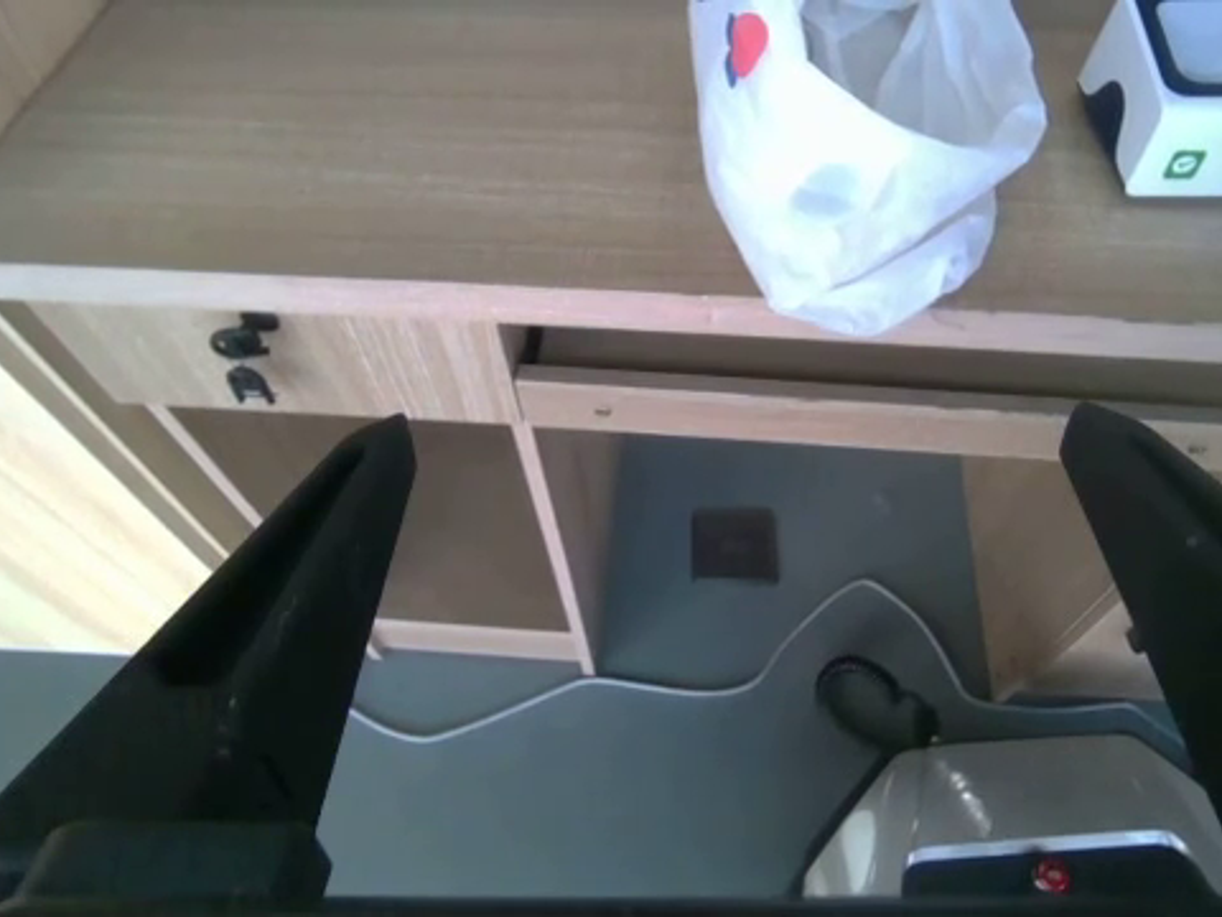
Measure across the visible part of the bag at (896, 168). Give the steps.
Actual size ≈ 15.2 cm
Opposite edges: (706, 168), (1014, 168)
Apparent size = 1014 − 706 = 308 px
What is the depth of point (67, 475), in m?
0.663
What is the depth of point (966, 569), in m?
1.136
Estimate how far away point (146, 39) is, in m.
0.586
